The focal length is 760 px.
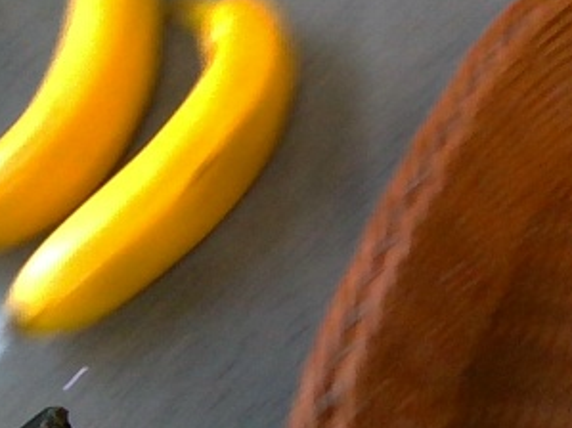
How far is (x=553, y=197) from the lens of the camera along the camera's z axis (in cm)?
26.7

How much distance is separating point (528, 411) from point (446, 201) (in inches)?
2.97

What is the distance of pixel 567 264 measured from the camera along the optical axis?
26.0 centimetres

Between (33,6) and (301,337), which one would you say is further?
(33,6)

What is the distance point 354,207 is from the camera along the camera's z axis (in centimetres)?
32.2

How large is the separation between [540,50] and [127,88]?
16.5cm

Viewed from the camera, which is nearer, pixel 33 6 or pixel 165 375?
pixel 165 375

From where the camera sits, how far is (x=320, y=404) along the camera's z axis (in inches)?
7.55

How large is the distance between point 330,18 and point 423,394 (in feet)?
0.72

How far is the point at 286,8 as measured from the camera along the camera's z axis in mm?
391

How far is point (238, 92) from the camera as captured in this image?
0.29m

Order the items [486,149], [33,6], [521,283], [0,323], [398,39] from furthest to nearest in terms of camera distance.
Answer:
[33,6] → [398,39] → [0,323] → [521,283] → [486,149]

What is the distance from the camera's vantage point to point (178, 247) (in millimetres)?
277

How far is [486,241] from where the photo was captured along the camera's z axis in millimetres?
244

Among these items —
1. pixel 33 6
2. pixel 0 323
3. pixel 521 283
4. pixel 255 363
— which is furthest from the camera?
pixel 33 6

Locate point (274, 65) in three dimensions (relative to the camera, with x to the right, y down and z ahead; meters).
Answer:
(-0.004, -0.058, 0.303)

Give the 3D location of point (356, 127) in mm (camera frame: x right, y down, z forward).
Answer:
(32, -39, 345)

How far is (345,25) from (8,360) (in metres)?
0.22

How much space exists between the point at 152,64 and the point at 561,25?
175 mm

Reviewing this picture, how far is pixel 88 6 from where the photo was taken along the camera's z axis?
333 millimetres

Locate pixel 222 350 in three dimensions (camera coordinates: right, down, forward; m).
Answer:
(-0.024, 0.052, 0.290)

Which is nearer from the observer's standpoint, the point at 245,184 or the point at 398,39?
the point at 245,184

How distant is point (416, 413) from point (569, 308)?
7.2 centimetres
